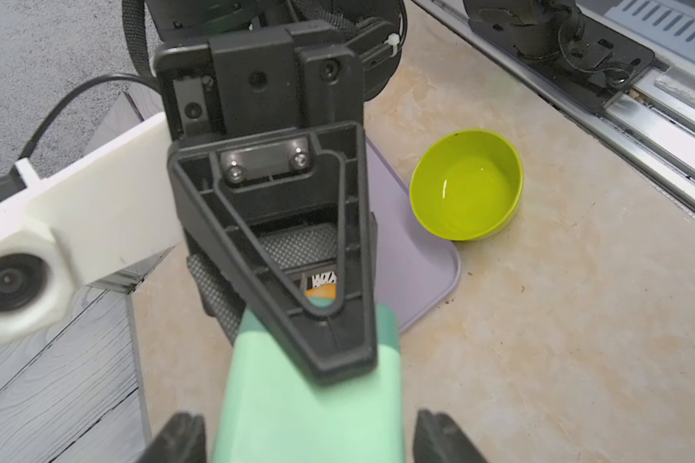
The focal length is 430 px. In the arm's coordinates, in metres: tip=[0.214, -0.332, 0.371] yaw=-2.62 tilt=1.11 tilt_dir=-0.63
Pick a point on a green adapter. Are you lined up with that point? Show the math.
Green adapter: pixel (304, 458)
Going straight down, the gripper lands at: (297, 426)
Offset right in the image: about 0.007 m
Offset up in the image: about -0.005 m
Image right, in the arm's axes = (cos(yaw), sin(yaw)) = (cos(-2.62), sin(-2.62)) = (-0.867, -0.498)
Image up, in the arm's axes = (-sin(yaw), cos(yaw)) = (0.498, -0.867)
Move = offset right * image right + offset up * image up = 0.007 * (-0.867, -0.498) + (-0.005) * (0.498, -0.867) = (-0.009, 0.001) m
Goal = tip + move = (0.214, -0.332) + (-0.009, 0.001) = (0.205, -0.331) m
Length of the move = sqrt((-0.009)^2 + 0.001^2) = 0.009 m
Lined up (within 0.02 m)? 0.009 < 0.02, so yes
